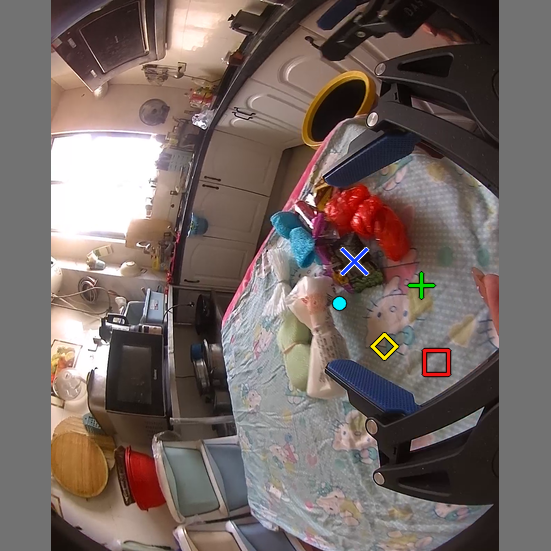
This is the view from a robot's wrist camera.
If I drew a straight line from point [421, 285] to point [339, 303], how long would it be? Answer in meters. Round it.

0.13 m.

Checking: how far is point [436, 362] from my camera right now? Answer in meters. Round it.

0.15 m.

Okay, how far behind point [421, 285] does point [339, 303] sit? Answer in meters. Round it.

0.11 m.

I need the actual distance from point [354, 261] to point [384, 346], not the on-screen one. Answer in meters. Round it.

0.11 m.

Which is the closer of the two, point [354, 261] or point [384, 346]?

Point [384, 346].

